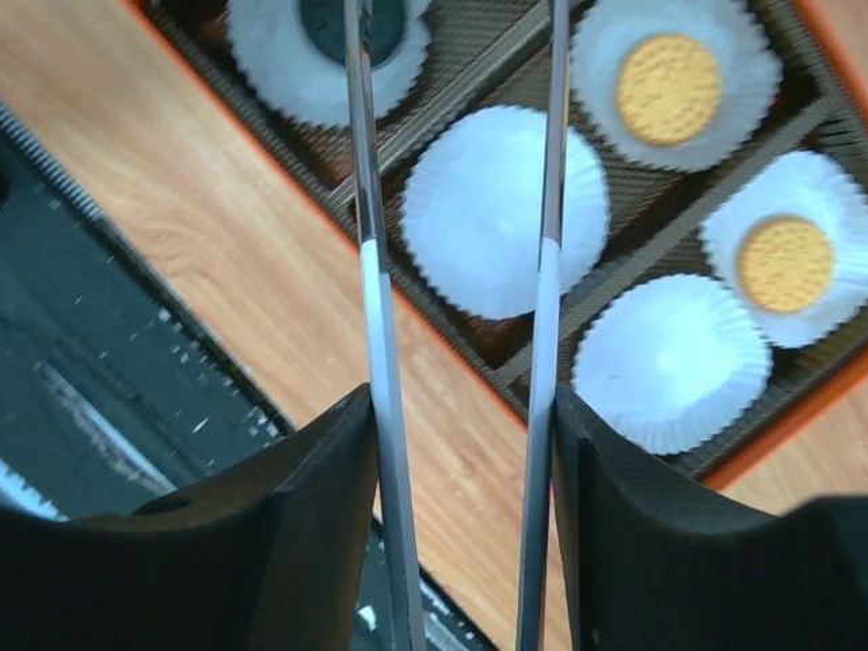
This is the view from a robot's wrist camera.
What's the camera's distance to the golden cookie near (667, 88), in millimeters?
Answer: About 265 millimeters from the camera.
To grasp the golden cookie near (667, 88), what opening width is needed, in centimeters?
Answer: About 4.8 centimeters.
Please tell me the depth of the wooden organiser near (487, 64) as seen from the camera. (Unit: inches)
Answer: Its depth is about 9.1 inches.
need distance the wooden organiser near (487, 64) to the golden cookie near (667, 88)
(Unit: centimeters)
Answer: Looks like 8.9 centimeters.
